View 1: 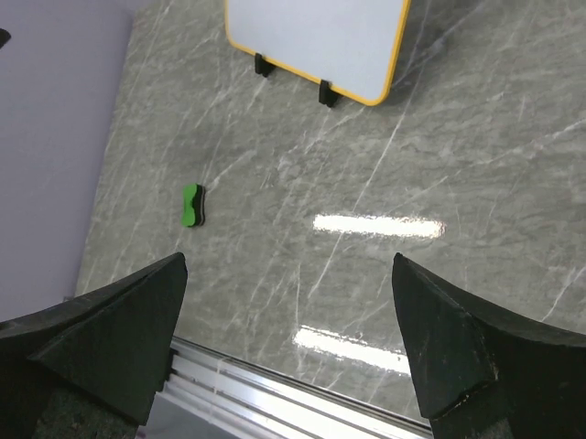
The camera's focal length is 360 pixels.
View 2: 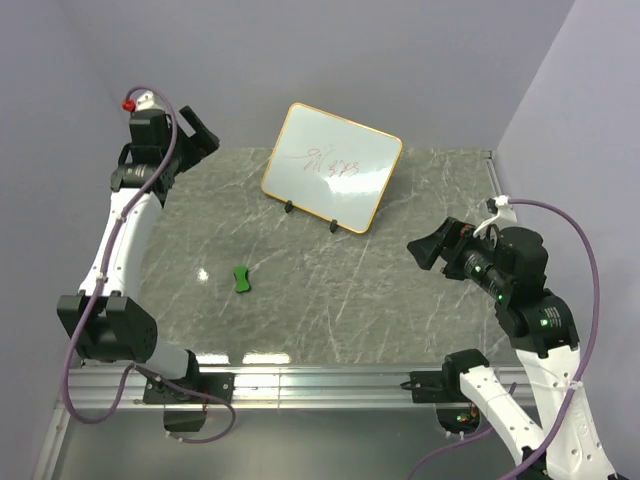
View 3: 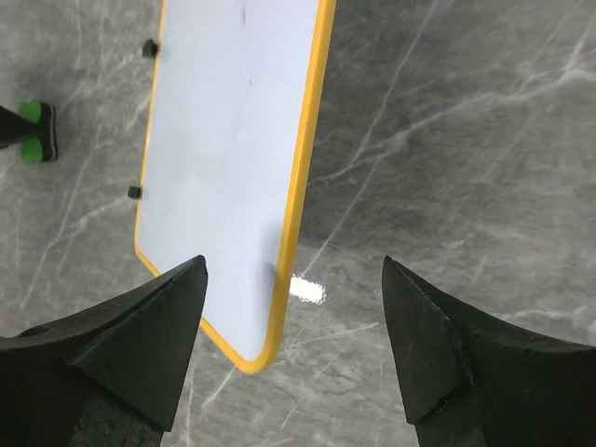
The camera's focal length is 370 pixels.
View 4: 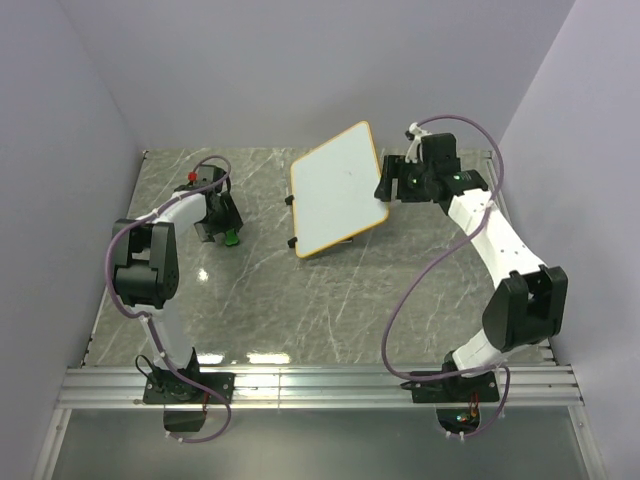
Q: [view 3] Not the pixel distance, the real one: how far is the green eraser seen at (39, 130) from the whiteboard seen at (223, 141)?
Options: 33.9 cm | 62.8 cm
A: 33.9 cm
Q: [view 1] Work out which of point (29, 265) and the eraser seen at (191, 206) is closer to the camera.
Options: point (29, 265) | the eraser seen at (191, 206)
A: the eraser seen at (191, 206)
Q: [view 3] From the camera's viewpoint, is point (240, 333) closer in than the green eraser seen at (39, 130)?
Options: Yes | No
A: Yes
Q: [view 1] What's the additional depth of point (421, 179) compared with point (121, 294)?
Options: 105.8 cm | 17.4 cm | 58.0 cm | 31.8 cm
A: 31.8 cm
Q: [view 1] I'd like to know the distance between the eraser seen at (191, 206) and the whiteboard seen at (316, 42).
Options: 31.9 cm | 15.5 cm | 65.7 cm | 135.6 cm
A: 31.9 cm
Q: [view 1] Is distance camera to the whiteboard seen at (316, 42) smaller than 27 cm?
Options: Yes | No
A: No
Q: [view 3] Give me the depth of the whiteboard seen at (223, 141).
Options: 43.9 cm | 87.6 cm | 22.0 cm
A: 22.0 cm
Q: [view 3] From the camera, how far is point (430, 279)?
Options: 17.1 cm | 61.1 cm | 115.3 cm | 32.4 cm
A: 32.4 cm
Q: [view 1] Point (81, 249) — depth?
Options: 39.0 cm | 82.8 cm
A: 82.8 cm
